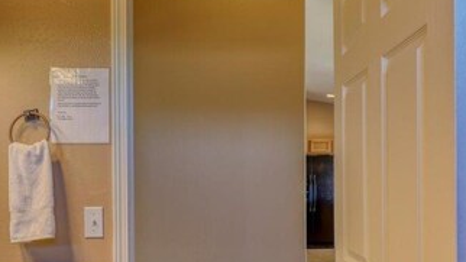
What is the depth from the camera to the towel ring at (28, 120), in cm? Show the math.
Edge pixels: (8, 129), (51, 129)
Real size across the view ≈ 16.2 cm
Apparent size = 51 - 8 = 43 px
Focal length ≈ 400 px
Distance from the camera = focal length · real size / apparent size = 400 · 16.2 / 43 = 150.7 cm
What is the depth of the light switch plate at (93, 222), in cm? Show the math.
Edge pixels: (93, 206), (93, 238)
Real size across the view ≈ 12.0 cm
Apparent size = 238 - 206 = 32 px
Distance from the camera = focal length · real size / apparent size = 400 · 12.0 / 32 = 150.0 cm
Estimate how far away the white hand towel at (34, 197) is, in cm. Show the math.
Edge pixels: (24, 142), (29, 242)
Real size across the view ≈ 35.1 cm
Apparent size = √((29 - 24)² + (242 - 142)²) = 100 px
Distance from the camera = focal length · real size / apparent size = 400 · 35.1 / 100 = 140.4 cm
